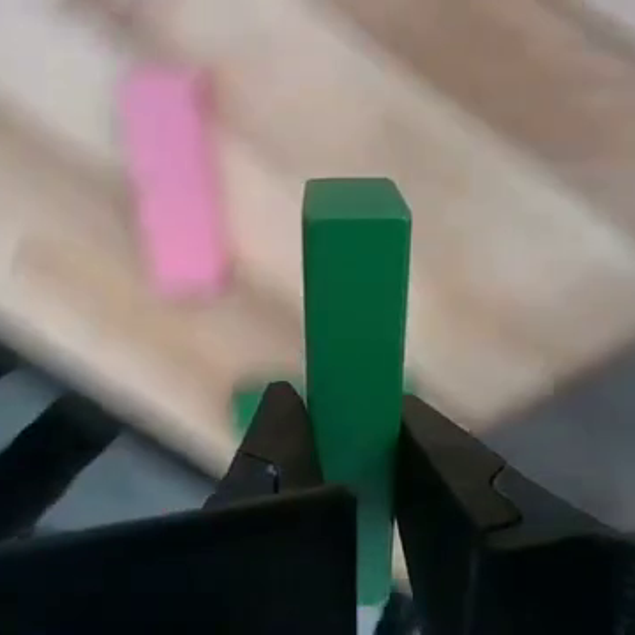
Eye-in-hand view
The real width of the pink block near 173,177 is roughly thirty millimetres.
The maximum extent of the pink block near 173,177 is roughly eighty-five millimetres.
In camera coordinates, the green block near 358,318 has a depth of eighty-five millimetres.
As far as I can tell, the pink block near 173,177 is one hundred ninety-six millimetres from the camera.
